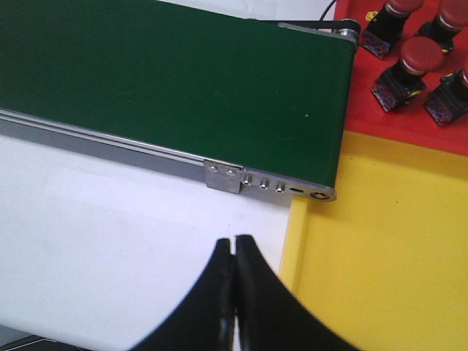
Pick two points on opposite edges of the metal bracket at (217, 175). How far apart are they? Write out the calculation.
Physical size ≈ 3.3 cm
Opposite edges: (204, 173), (239, 180)
Size in pixels = √((239 - 204)² + (180 - 173)²) = 36 px
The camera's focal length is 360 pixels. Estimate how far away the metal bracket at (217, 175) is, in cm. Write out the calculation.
Distance from the camera = focal length × physical size / size in pixels = 360 × 3.3 / 36 = 33.0 cm
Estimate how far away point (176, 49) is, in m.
0.338
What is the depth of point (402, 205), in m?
0.358
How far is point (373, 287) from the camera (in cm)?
33.0
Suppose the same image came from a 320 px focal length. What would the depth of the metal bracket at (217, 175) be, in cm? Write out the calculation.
Distance from the camera = focal length × physical size / size in pixels = 320 × 3.3 / 36 = 29.3 cm
